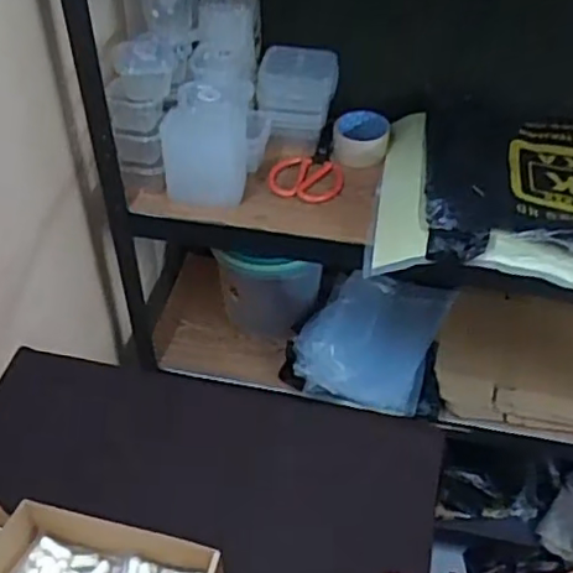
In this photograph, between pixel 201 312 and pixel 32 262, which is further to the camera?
pixel 201 312

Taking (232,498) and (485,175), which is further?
(485,175)

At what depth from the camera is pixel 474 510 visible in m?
1.467

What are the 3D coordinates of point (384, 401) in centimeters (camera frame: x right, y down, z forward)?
(15.8, 18.7, 119.3)

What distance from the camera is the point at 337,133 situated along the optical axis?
1.097 metres

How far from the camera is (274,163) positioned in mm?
1135

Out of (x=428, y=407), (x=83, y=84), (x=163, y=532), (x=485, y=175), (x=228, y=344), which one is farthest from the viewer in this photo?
(x=228, y=344)

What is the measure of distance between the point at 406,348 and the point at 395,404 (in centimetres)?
9.4

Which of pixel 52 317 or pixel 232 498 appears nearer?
pixel 232 498

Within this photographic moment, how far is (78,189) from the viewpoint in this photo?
105.2 centimetres

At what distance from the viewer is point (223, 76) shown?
1004mm

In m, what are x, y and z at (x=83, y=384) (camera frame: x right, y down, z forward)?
(-0.253, 0.122, 0.894)

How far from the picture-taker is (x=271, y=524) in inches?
29.45

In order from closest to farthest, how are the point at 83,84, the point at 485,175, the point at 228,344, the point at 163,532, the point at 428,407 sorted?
1. the point at 163,532
2. the point at 83,84
3. the point at 485,175
4. the point at 428,407
5. the point at 228,344

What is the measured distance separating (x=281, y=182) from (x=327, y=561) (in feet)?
1.808

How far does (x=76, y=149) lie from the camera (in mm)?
1009

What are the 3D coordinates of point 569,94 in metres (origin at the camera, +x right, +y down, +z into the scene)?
(0.413, -0.280, 1.095)

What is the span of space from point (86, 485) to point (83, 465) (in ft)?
0.091

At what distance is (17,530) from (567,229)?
2.404 feet

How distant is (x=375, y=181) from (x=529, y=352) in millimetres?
417

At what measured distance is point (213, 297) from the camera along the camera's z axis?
4.442 ft

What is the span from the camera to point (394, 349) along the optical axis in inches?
47.73

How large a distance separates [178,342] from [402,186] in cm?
52.0
